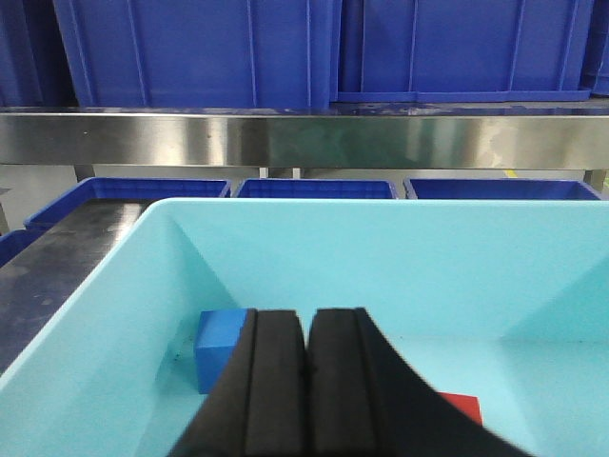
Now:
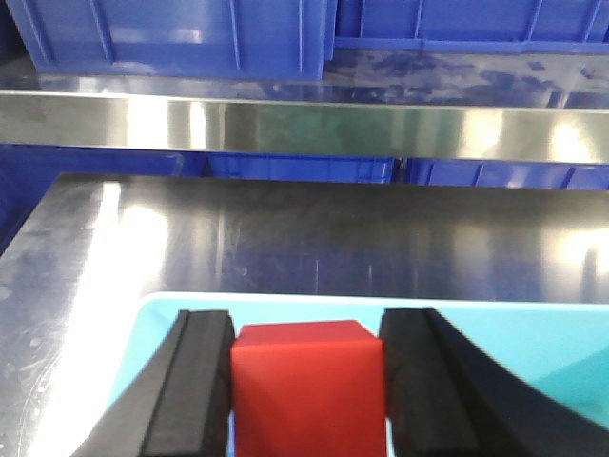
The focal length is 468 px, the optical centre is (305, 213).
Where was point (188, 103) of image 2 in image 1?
[209, 119]
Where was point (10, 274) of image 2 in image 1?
[31, 259]
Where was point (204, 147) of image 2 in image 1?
[222, 162]
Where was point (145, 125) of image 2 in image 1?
[169, 142]
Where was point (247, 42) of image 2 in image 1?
[262, 80]
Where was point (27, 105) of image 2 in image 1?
[68, 125]
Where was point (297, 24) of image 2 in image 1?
[304, 63]
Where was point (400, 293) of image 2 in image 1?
hidden
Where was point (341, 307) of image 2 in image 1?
[344, 207]
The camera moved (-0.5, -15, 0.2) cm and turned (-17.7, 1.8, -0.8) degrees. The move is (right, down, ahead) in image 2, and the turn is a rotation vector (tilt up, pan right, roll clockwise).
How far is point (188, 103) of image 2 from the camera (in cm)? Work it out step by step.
In image 1: (209, 119)
Lens distortion: small
Corrected for the turn = (209, 119) rotated by (17.7, -1.8, 0.8) degrees = (183, -50)
Disparity in y = -50 - 103 = -153 px
Pixels from centre = -50 - 213 = -263 px
Depth = (focal length × move down - pixels from centre × move ahead) / disparity = (468 × (-15) - (-263) × 0.2) / (-153) = (-7020 - (-52.6)) / (-153) = -6967.4 / (-153) = 45.5 cm
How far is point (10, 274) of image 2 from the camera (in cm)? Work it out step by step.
In image 1: (31, 259)
Lens distortion: small
Corrected for the turn = (31, 259) rotated by (17.7, -1.8, 0.8) degrees = (6, 108)
Disparity in y = 108 - 274 = -166 px
Pixels from centre = 108 - 213 = -105 px
Depth = (focal length × move down - pixels from centre × move ahead) / disparity = (468 × (-15) - (-105) × 0.2) / (-166) = (-7020 - (-21)) / (-166) = -6999 / (-166) = 42.2 cm
